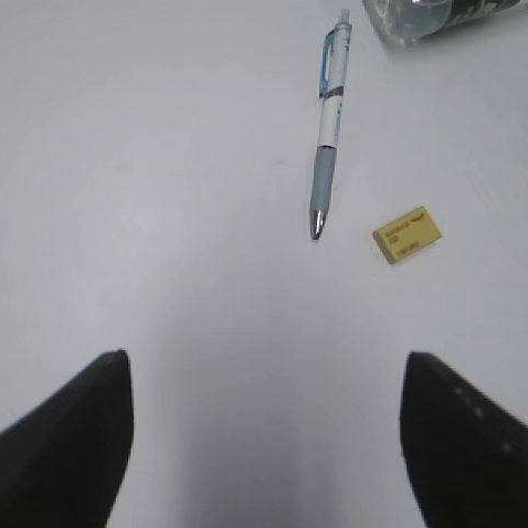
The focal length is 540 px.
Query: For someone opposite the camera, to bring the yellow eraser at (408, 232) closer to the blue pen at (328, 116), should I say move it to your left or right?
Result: Right.
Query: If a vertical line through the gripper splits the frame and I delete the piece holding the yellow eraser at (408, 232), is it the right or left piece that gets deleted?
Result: Right.
